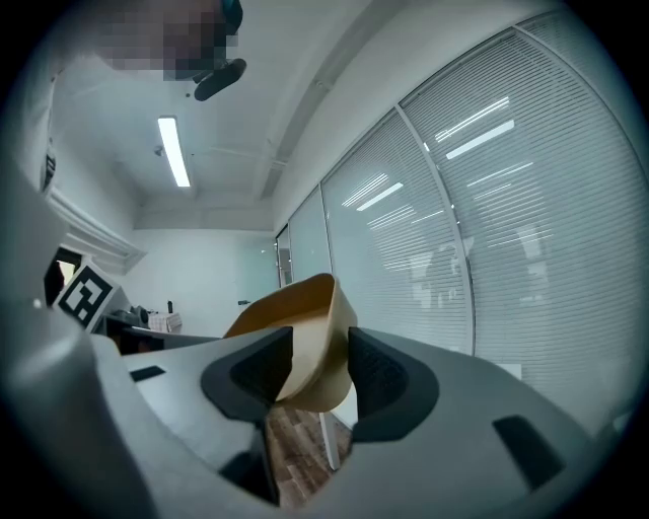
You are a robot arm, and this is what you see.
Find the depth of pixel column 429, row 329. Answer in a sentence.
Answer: The estimated depth of pixel column 429, row 329 from the camera is 28.9 inches.
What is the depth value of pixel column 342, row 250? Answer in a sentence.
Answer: The depth of pixel column 342, row 250 is 54.2 inches.
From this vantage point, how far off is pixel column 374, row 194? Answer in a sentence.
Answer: Pixel column 374, row 194 sits 41.6 inches from the camera.
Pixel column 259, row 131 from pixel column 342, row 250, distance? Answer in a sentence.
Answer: As the crow flies, pixel column 259, row 131 to pixel column 342, row 250 is 84.7 inches.
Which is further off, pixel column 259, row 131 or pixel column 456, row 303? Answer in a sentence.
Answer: As for pixel column 259, row 131 and pixel column 456, row 303, the farther away is pixel column 259, row 131.
